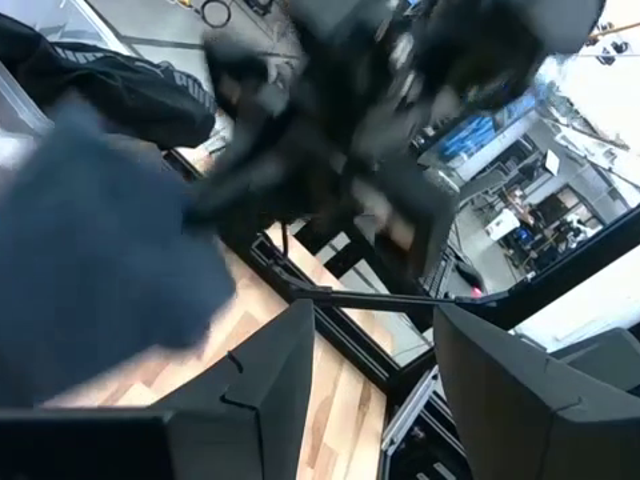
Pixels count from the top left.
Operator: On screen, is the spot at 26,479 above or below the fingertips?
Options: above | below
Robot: below
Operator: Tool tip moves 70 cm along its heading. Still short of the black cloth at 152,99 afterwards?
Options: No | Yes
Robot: No
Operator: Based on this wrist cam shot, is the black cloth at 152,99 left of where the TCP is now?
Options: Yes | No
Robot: Yes
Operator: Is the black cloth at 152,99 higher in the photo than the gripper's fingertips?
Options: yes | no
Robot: yes
